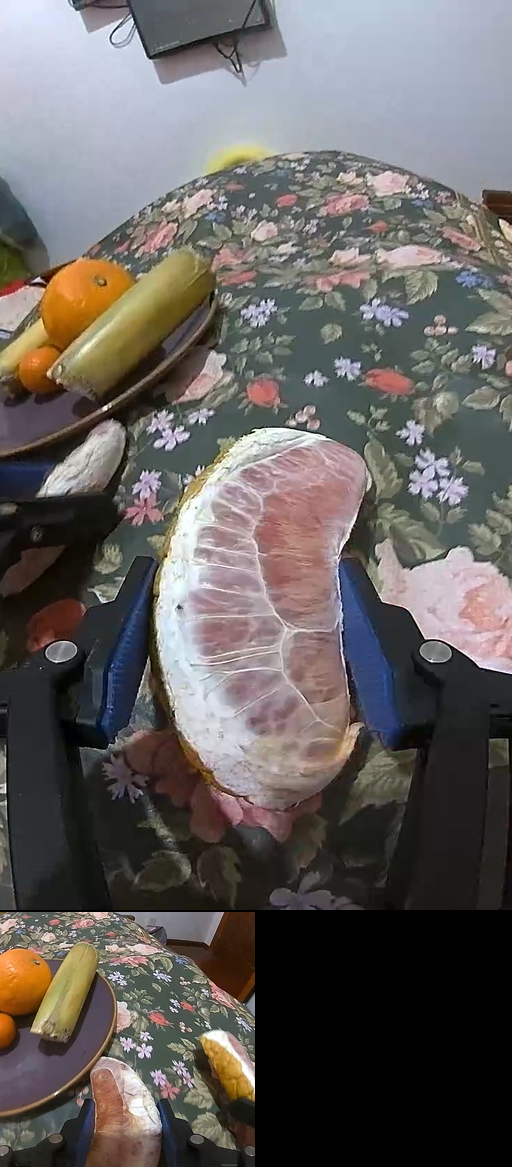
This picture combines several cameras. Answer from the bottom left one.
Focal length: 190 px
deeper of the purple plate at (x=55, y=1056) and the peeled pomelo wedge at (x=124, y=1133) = The purple plate.
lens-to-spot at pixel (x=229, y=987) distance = 1530mm.
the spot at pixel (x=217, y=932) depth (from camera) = 1716mm.
